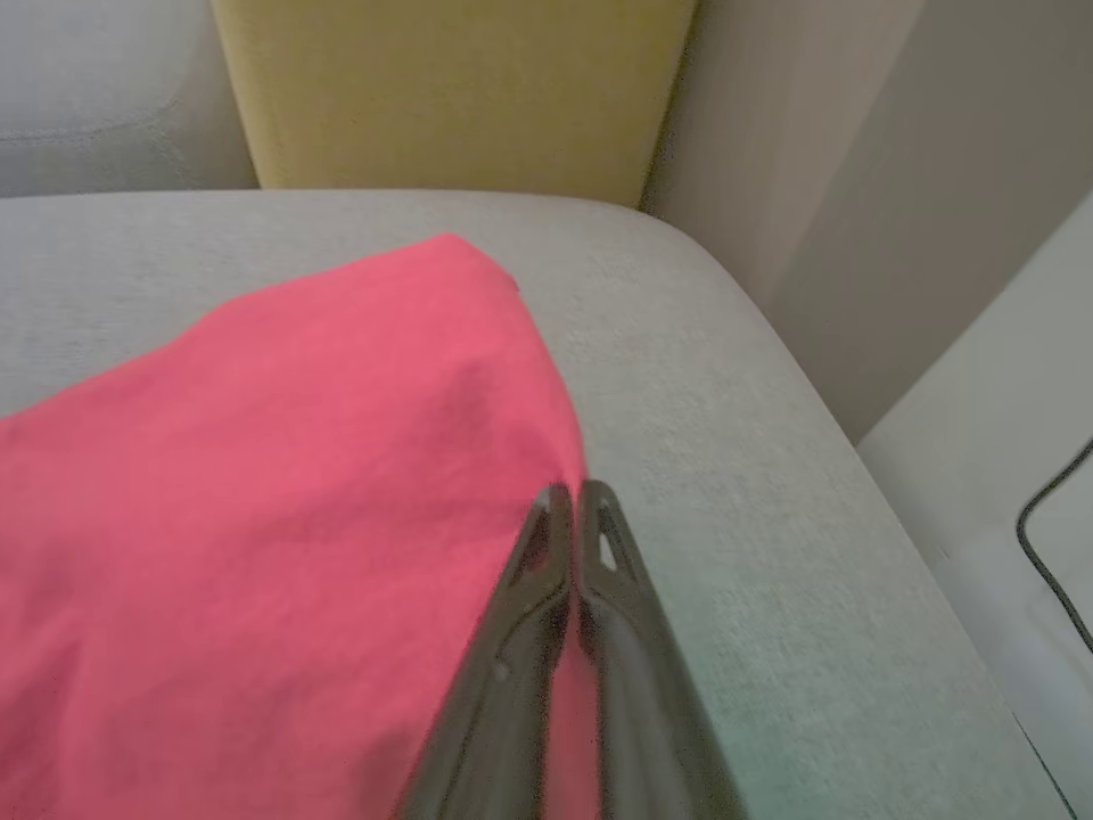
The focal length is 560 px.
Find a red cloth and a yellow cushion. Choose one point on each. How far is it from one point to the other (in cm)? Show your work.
Red cloth: at (170, 567), depth: about 14.9 cm
Yellow cushion: at (499, 95), depth: about 36.5 cm
Gap in the image plane: about 27.5 cm
Depth gap = 36.5 - 14.9 = 21.6 cm
Straight-line distance = sqrt(gap in the image plane^2 + depth gap^2) = sqrt(27.5^2 + 21.6^2) = 35.0 cm
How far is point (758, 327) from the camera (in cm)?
31.3
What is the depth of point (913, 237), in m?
0.334
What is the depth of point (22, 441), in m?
0.175
